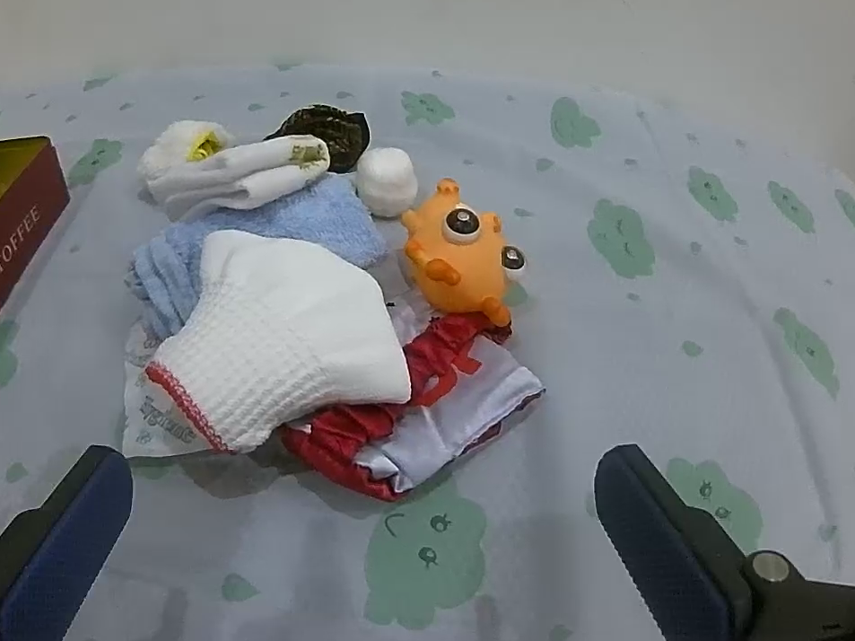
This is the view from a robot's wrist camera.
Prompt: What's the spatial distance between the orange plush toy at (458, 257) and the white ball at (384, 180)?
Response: Roughly 10.4 cm

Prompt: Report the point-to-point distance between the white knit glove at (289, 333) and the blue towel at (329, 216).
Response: Roughly 7.8 cm

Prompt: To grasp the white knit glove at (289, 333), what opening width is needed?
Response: Roughly 9.0 cm

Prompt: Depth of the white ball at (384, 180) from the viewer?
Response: Roughly 32.2 cm

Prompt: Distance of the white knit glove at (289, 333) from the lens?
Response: Roughly 19.2 cm

